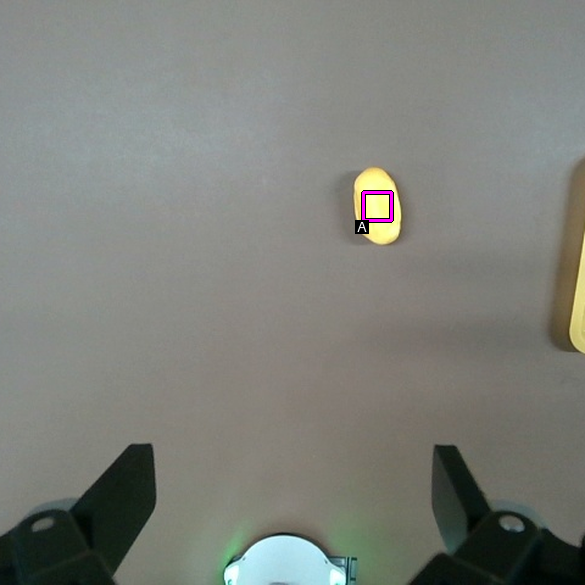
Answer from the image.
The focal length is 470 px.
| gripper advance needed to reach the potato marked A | 39.3 centimetres. |
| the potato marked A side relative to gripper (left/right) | Right. |
